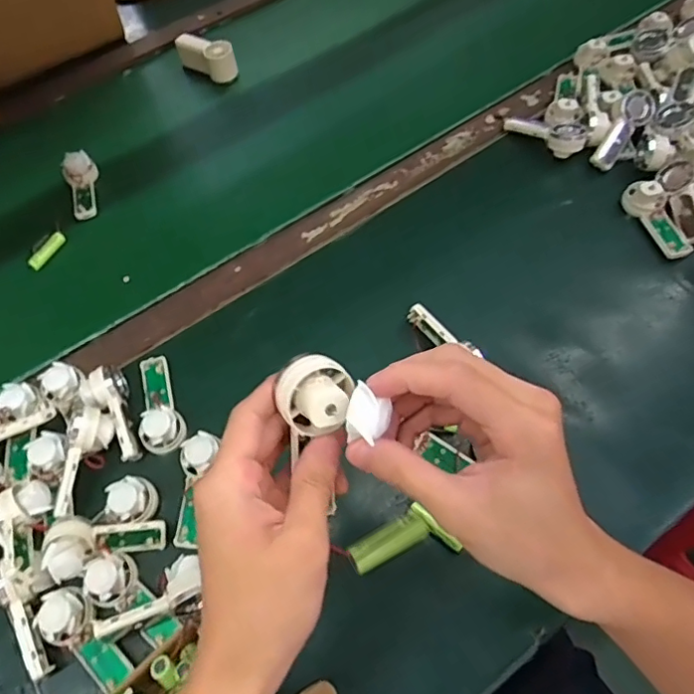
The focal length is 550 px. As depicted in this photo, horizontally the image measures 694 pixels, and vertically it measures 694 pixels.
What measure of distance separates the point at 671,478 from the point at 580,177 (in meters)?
0.340

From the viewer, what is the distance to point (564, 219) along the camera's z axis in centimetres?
61.2

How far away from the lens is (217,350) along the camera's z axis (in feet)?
2.423

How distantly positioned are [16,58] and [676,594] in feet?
3.011

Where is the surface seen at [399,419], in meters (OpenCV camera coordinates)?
(0.027, 0.038, 0.300)

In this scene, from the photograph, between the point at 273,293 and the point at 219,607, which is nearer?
the point at 219,607

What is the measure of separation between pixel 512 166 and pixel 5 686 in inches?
26.98

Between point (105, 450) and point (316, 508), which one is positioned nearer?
point (316, 508)

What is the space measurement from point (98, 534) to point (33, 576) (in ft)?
0.170

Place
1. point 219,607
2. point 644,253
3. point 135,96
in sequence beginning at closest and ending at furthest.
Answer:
point 219,607 → point 644,253 → point 135,96

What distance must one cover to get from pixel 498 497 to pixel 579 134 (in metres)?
0.515

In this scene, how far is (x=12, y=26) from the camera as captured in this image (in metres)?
0.686

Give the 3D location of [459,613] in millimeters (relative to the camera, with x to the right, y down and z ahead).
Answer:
(83, 200, 438)

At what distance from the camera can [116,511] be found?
447mm

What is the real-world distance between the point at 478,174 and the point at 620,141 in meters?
0.157

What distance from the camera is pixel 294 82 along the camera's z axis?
85.1cm

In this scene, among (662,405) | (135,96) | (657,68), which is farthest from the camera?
(135,96)

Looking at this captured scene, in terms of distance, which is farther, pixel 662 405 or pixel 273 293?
pixel 273 293

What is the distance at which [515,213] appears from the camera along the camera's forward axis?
0.618m

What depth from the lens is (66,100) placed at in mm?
745

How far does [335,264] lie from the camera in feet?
2.323

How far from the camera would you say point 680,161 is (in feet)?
1.965

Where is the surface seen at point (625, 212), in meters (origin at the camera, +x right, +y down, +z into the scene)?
(0.298, -0.146, 0.616)
